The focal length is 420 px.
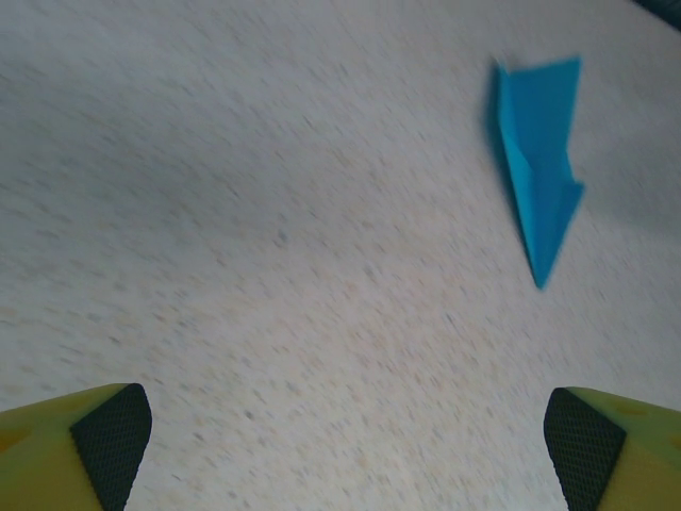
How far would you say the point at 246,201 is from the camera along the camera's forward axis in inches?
9.96

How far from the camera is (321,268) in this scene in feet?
0.87

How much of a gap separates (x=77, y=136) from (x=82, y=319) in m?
0.10

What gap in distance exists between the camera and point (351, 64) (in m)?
0.31

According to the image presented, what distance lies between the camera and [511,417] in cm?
31.0

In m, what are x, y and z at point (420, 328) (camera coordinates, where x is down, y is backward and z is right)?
(0.051, -0.290, 0.056)

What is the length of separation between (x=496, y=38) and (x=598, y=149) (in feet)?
0.54

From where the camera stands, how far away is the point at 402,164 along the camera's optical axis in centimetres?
31.4

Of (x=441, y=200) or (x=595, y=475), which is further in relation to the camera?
(x=441, y=200)

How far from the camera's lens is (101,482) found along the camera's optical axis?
0.08 m

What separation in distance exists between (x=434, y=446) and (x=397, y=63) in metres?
0.29

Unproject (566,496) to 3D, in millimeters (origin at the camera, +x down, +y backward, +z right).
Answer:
(50, -85, 47)

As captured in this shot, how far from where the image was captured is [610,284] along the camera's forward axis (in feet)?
1.31

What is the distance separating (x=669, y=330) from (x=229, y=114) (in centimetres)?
47.9

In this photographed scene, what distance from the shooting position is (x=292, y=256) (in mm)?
259

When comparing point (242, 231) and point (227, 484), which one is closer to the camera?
point (227, 484)

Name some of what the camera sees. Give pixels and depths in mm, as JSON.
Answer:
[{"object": "paper plane", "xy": [537, 170], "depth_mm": 357}]

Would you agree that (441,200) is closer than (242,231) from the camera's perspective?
No
